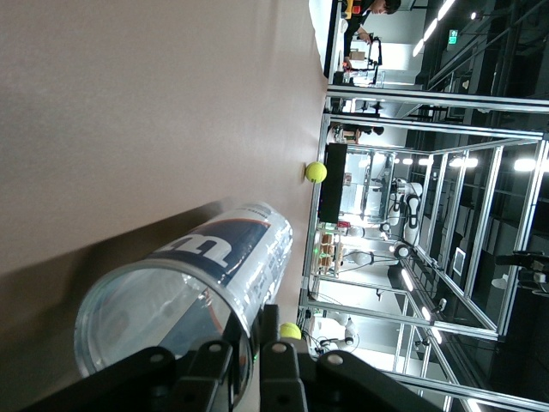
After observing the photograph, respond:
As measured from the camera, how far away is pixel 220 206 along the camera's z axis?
0.32 m

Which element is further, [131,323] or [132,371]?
[131,323]

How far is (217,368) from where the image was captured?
0.10 metres

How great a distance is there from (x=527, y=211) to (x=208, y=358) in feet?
7.32

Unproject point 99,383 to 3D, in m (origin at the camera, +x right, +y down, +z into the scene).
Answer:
(-0.052, 0.051, 0.097)

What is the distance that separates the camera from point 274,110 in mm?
493

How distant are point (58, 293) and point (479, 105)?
4.839 ft

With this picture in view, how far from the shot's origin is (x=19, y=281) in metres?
0.12

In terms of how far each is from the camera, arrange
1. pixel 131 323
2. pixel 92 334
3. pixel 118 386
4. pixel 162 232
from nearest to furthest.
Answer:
pixel 118 386, pixel 92 334, pixel 131 323, pixel 162 232

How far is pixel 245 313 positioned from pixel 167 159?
4.70 inches

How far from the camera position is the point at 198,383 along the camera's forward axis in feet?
0.30

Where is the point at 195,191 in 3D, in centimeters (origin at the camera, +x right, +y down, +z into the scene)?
(-6.3, -1.4, 25.7)

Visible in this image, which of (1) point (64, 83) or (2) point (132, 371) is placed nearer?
(2) point (132, 371)

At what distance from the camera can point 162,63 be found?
190 mm

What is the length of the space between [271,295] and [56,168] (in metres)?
0.11

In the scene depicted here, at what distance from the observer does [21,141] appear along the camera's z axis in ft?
0.37

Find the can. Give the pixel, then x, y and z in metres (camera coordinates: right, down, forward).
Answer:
(202, 275), at (-0.030, 0.026, 0.134)

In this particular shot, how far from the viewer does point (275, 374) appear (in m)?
0.10
